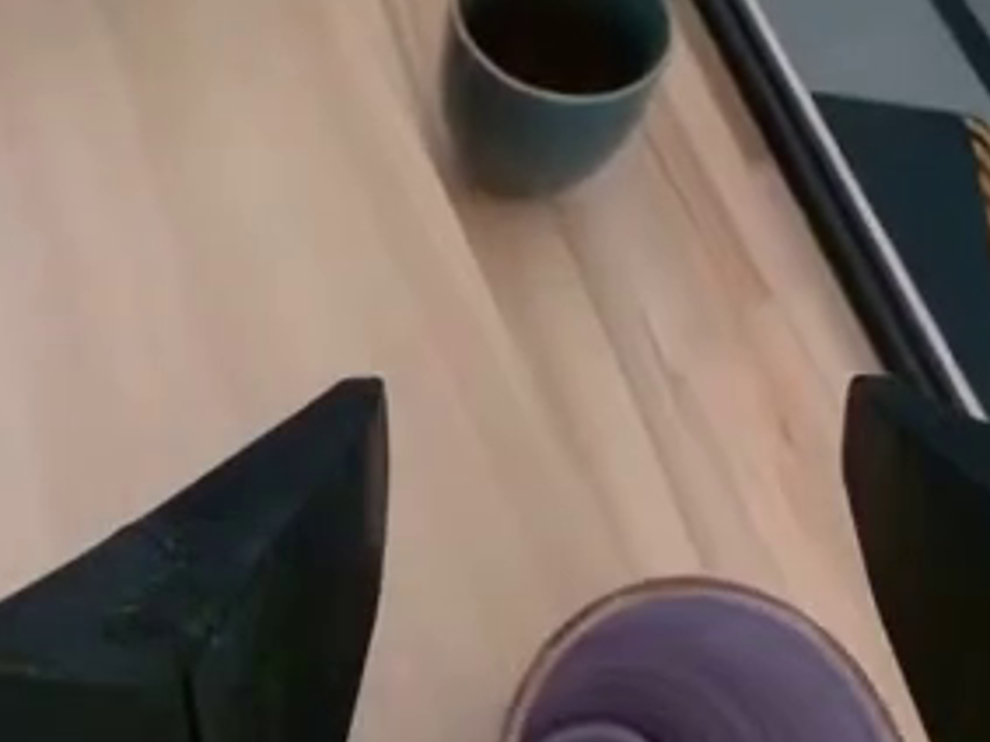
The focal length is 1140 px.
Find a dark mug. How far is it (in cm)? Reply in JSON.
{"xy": [557, 29], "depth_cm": 55.0}
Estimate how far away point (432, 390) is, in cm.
36.4
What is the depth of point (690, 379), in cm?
54.7
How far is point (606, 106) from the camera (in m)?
0.480
